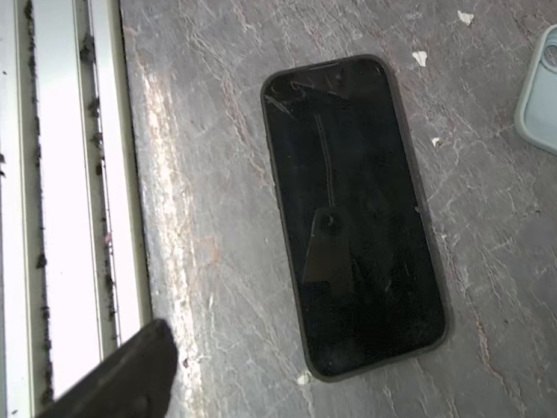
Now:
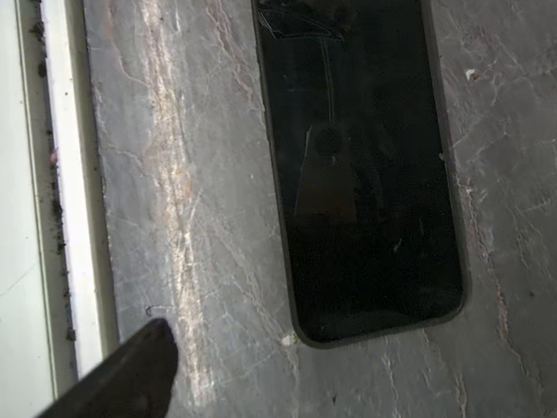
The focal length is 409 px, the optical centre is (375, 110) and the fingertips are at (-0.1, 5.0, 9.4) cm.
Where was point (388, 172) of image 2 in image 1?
[375, 225]
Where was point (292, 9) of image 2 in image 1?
[292, 105]
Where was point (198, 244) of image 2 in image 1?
[225, 300]
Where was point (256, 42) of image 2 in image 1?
[266, 132]
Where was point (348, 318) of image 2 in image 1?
[352, 353]
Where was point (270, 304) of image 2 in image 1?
[287, 348]
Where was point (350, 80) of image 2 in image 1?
[342, 155]
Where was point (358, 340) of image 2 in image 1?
[360, 372]
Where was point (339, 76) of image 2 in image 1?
[332, 152]
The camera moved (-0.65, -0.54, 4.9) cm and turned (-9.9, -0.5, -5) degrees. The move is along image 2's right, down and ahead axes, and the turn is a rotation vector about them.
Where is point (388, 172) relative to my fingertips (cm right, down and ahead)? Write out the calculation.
Same point in image 1: (375, 225)
Lens distortion: small, but non-square pixels can throw off triangulation
Estimated depth ≈ 17.6 cm
Right of the camera ≈ 0.6 cm
Down from the camera ≈ 2.5 cm
From the fingertips = (right, down, depth) - fingertips = (0.6, 2.5, 17.6) - (-0.1, 5.0, 9.4) = (0.7, -2.5, 8.2) cm
Between the fingers? no
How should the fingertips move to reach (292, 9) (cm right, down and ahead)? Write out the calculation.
Same point in image 1: (292, 105)
Lens distortion: small, but non-square pixels can throw off triangulation
Estimated depth ≈ 17.1 cm
Right of the camera ≈ -3.5 cm
Down from the camera ≈ -3.9 cm
From the fingertips = (right, down, depth) - fingertips = (-3.5, -3.9, 17.1) - (-0.1, 5.0, 9.4) = (-3.4, -8.9, 7.7) cm
Between the fingers? no
